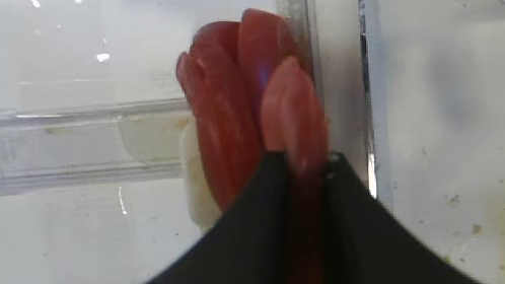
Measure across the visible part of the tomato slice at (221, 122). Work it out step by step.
Actual size ~ 1.9 cm
Endpoints: (196, 130), (250, 114)
Apparent size = sqrt((250 - 196)**2 + (130 - 114)**2) = 56 px
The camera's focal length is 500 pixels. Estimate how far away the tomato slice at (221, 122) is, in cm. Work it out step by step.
Depth = focal length * actual size / apparent size = 500 * 1.9 / 56 = 17.0 cm
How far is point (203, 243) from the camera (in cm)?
7.8
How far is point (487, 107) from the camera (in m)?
0.219
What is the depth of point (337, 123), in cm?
22.6
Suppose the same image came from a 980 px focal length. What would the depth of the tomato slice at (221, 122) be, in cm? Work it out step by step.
Depth = focal length * actual size / apparent size = 980 * 1.9 / 56 = 33.2 cm
